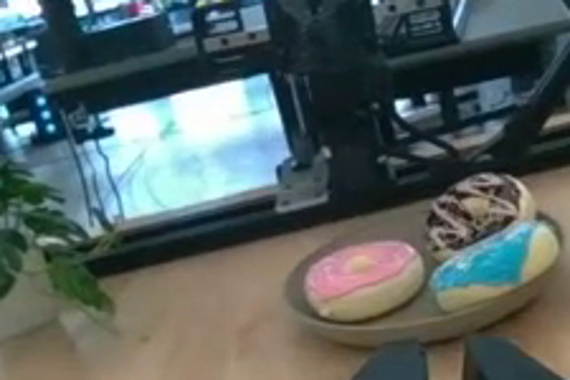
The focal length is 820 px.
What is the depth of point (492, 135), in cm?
76.2
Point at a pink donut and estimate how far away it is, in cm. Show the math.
Position in the image: (366, 279)
Edges: (310, 299), (420, 262)
Size in pixels = sqrt((420 - 310)**2 + (299 - 262)**2) = 116 px
Physical size ~ 7.6 cm
Distance from the camera = focal length * physical size / size in pixels = 820 * 7.6 / 116 = 53.7 cm
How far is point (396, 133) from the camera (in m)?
0.77
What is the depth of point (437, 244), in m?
0.57
